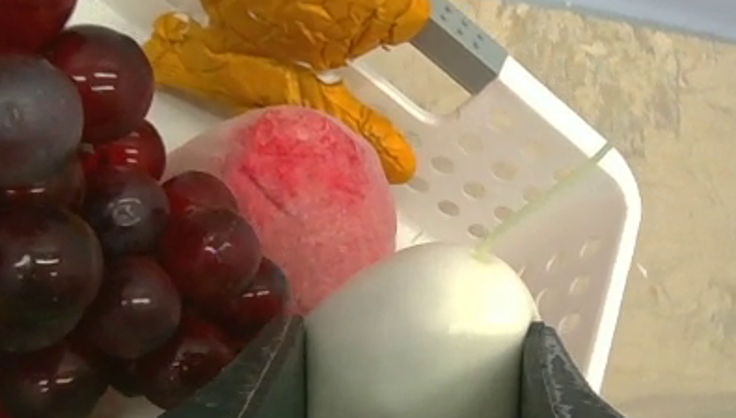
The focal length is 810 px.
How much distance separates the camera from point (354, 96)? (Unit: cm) It's 26 cm away.
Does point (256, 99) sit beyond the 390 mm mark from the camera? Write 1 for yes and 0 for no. 0
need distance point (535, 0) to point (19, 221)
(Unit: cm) ~33 cm
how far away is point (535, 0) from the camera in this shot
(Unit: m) Depth: 0.41 m.
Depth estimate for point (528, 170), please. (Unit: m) Around 0.26 m.
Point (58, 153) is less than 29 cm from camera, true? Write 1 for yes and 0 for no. 1
